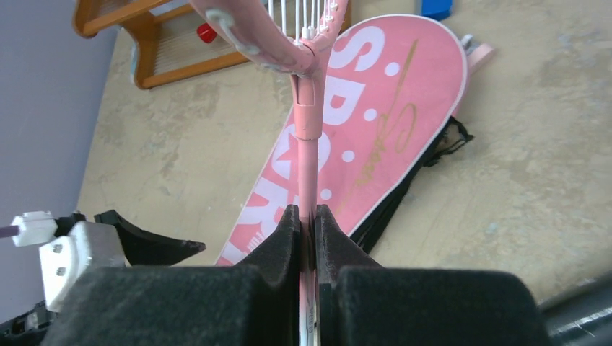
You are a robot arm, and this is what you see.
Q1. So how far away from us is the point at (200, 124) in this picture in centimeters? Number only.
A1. 62.4

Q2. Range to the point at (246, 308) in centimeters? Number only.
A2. 3.2

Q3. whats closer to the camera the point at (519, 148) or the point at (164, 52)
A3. point at (519, 148)

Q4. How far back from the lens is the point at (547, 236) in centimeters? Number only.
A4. 35.3

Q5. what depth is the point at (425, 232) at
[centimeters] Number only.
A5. 40.7

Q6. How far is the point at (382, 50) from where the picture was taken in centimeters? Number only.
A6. 45.4

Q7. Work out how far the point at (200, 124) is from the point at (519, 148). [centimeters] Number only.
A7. 54.1

